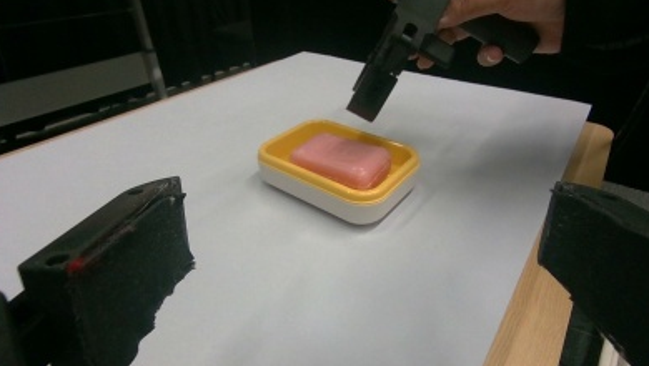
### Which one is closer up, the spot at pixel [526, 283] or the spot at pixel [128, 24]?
Closer: the spot at pixel [526, 283]

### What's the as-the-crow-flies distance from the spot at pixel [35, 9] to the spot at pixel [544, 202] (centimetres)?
~205.2 centimetres

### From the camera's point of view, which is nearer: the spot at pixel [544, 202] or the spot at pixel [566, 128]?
Going with the spot at pixel [544, 202].

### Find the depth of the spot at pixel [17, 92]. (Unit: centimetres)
About 143.0 centimetres.

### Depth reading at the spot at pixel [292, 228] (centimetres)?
Around 29.2 centimetres.

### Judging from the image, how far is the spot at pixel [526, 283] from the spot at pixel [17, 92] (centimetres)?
Best guess: 184.8 centimetres.

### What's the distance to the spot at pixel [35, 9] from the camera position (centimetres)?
It's roughly 155.9 centimetres from the lens.

